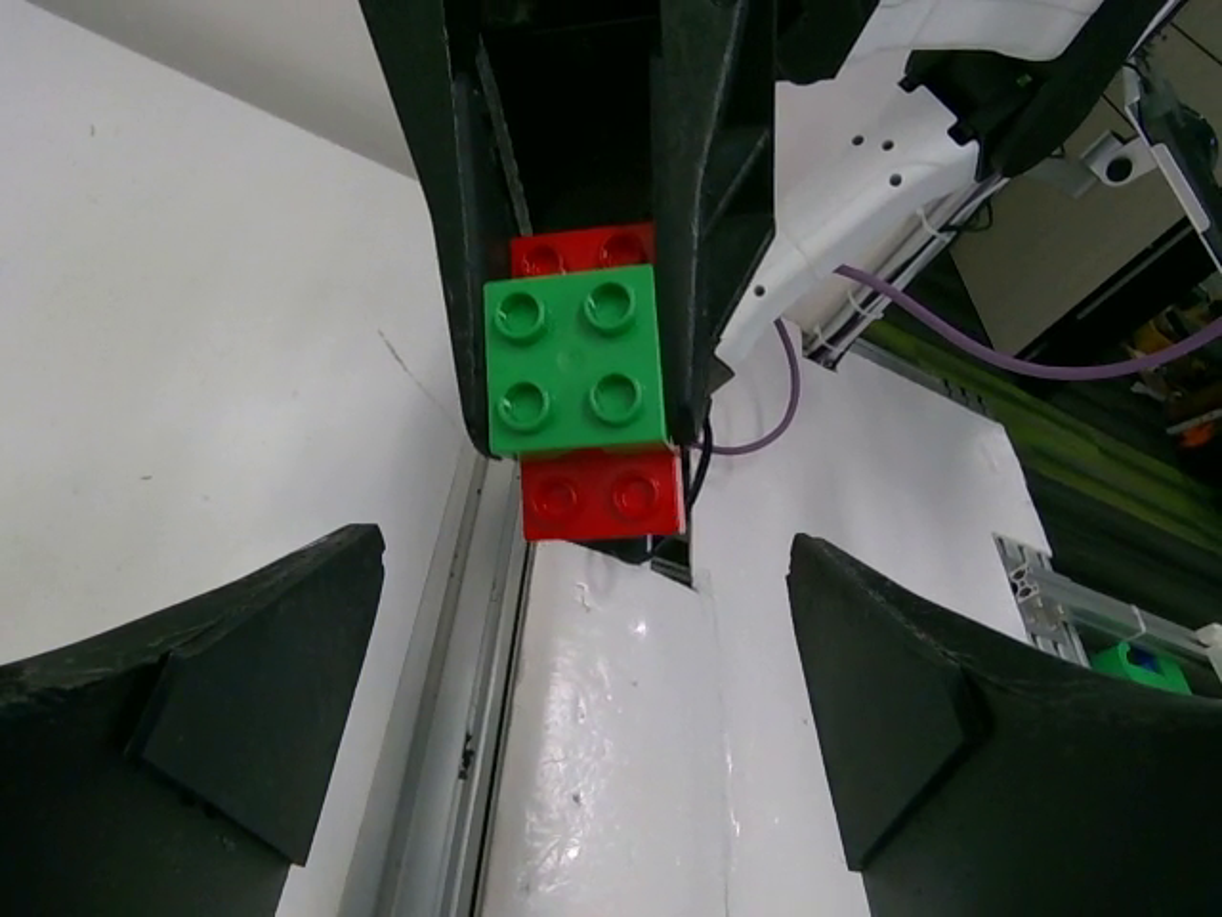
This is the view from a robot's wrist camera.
For the green brick at pixel (569,339), the width is 0.03 meters.
Between the green brick at pixel (569,339) and the green lego at pixel (1131,663), the one more in the foreground is the green brick.
